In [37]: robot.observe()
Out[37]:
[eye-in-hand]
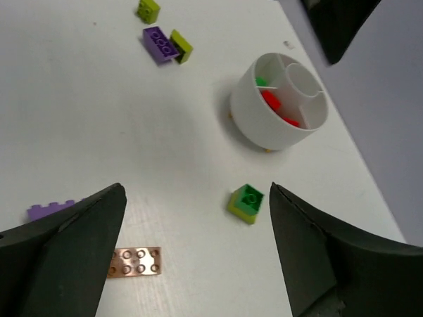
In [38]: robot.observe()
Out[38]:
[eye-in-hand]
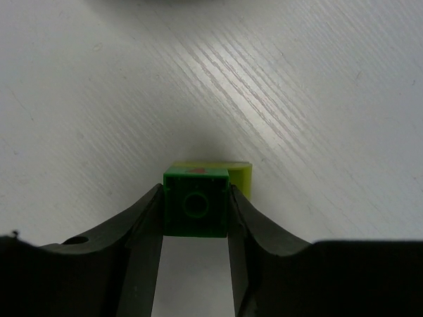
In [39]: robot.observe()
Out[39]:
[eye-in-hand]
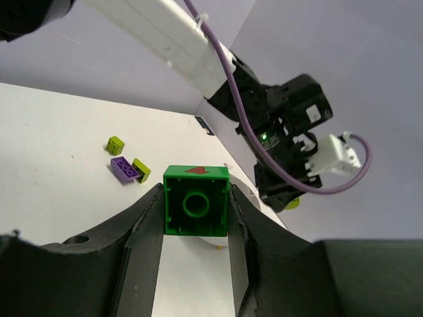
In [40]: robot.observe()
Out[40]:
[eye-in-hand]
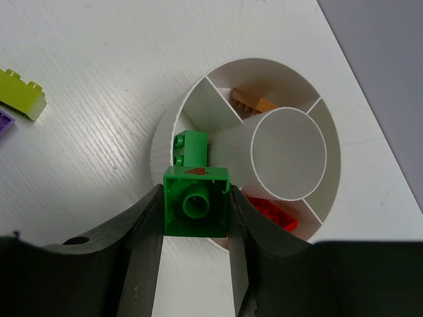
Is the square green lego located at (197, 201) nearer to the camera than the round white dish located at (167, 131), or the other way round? The square green lego.
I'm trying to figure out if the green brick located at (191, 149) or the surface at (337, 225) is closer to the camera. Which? The green brick located at (191, 149).
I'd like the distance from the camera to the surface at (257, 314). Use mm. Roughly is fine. About 68mm.
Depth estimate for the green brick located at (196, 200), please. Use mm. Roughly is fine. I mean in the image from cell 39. About 139mm.
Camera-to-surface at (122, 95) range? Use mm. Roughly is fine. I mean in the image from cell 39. About 853mm.
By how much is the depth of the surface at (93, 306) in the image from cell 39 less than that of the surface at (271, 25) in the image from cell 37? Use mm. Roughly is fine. 604mm.
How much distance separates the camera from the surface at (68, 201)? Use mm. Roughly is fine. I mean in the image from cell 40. About 229mm.
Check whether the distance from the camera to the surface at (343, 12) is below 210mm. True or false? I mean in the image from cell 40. False.
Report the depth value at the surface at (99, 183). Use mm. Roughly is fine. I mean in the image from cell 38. About 175mm.
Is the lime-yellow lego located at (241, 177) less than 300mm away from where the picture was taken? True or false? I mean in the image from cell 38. True.
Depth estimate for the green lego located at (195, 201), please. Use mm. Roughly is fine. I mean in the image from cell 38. About 136mm.
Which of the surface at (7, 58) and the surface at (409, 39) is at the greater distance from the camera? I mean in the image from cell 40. The surface at (409, 39).
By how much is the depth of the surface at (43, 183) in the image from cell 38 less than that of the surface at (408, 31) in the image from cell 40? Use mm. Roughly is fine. 134mm.
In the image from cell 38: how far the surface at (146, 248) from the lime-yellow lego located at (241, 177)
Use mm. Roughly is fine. About 79mm.
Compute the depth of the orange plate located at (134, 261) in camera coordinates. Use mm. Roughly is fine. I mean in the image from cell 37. About 318mm.
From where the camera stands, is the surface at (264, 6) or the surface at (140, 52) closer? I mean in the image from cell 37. The surface at (140, 52).
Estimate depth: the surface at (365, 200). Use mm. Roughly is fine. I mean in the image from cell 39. About 596mm.
